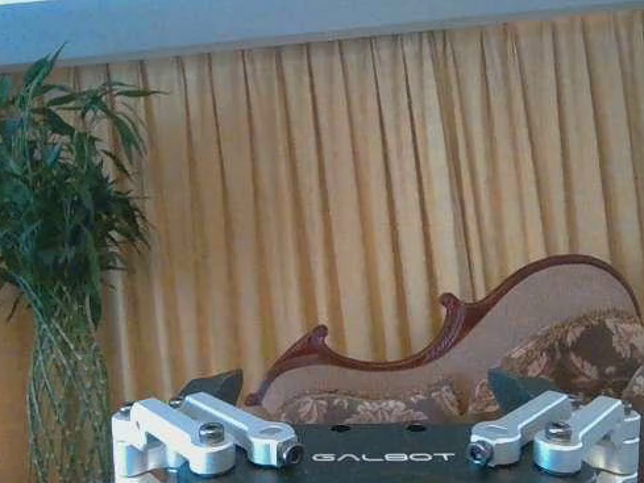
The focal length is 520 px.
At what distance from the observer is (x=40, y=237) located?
1971 millimetres

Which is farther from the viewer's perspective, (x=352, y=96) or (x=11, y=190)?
(x=352, y=96)

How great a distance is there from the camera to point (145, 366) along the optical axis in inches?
106.82

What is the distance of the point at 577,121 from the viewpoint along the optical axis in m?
2.764

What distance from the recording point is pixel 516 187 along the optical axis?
275.7 cm

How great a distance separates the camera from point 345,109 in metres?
2.782

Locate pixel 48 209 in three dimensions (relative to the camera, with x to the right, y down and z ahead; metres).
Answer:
(-1.029, -0.118, 1.985)

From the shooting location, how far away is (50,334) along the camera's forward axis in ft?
6.687

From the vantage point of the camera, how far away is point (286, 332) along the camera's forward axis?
2.726 meters

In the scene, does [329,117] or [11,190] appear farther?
[329,117]

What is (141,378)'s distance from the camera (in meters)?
2.707

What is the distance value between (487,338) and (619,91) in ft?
5.472

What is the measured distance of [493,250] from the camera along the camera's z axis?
275.0 centimetres

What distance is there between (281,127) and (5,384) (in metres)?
1.968

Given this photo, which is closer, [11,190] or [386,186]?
[11,190]

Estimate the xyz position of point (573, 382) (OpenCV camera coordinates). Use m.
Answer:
(0.919, 0.515, 1.834)

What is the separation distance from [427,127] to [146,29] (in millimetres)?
1434

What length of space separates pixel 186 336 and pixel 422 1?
2.010 m

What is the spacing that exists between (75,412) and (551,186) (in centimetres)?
251.4

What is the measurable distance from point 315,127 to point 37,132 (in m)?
1.296

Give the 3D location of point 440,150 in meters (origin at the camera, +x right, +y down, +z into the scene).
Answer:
(0.623, -0.475, 2.710)
